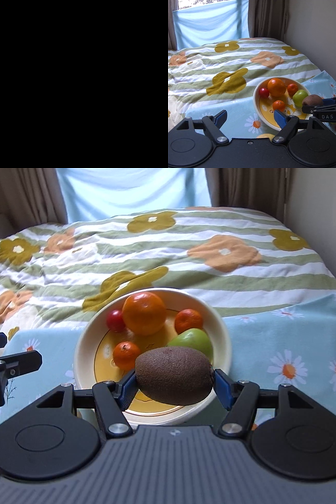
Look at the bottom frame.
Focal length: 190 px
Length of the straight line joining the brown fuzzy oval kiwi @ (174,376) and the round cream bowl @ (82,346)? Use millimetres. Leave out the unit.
177
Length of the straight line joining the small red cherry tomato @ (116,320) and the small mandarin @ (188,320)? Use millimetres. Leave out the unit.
103
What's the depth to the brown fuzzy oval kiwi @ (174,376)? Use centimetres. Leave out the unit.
11.7
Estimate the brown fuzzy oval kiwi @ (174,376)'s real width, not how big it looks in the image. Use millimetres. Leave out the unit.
50
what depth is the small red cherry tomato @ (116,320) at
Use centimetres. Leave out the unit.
26.5
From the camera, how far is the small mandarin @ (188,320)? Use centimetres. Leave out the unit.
24.4
